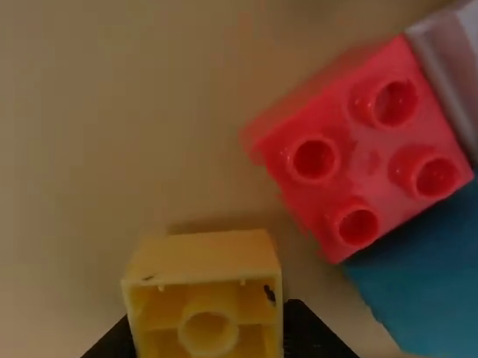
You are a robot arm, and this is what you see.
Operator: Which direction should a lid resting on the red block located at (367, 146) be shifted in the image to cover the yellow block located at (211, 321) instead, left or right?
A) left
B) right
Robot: A
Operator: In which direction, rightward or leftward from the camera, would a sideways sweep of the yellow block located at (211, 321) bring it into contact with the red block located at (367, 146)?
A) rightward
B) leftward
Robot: A
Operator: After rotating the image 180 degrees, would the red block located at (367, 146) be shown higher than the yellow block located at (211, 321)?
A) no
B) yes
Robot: A
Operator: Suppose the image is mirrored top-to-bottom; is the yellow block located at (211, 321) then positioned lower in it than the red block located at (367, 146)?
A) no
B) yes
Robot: A
